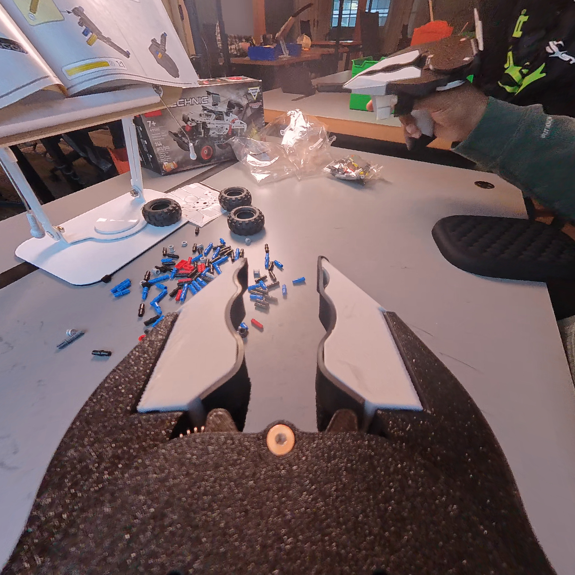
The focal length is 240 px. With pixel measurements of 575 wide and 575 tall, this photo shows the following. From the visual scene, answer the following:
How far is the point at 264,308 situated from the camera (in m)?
0.27

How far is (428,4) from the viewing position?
11.775 feet

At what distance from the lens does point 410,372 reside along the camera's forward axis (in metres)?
0.07

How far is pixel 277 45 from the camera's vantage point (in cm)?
258.8

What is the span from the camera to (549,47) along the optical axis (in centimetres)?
60.1

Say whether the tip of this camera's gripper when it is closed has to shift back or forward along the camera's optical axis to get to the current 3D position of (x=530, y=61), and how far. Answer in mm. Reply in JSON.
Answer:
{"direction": "forward", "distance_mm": 471}

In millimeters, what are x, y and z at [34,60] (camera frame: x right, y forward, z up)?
(-211, 201, 189)

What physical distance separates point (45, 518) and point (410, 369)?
88 mm

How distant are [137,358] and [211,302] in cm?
3.3

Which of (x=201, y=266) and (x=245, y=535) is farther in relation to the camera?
(x=201, y=266)

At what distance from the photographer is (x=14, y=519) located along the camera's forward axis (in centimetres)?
15.3

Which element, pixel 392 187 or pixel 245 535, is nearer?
pixel 245 535

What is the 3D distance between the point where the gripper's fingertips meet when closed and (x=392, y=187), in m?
0.44

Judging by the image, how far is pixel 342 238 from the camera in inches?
14.38

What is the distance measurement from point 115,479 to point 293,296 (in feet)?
0.79

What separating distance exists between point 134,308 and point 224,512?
280 mm

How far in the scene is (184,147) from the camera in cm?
50.8

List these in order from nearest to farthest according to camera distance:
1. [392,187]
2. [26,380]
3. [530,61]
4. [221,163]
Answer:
[26,380], [392,187], [221,163], [530,61]

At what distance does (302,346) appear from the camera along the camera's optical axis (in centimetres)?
23.9

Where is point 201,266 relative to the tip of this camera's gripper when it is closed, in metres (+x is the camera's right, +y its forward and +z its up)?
(-0.112, 0.161, 0.012)

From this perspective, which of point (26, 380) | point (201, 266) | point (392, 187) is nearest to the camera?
point (26, 380)

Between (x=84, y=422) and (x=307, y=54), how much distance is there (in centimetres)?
442.0

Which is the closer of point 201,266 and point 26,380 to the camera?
point 26,380

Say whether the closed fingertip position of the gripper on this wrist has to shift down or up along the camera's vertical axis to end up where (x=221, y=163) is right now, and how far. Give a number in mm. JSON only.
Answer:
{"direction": "up", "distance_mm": 278}

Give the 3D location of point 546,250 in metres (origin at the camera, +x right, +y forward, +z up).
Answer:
(0.337, 0.314, 0.048)

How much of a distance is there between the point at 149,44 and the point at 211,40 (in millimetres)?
872

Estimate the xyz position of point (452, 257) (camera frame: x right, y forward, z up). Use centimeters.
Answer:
(21.9, 32.1, 4.0)
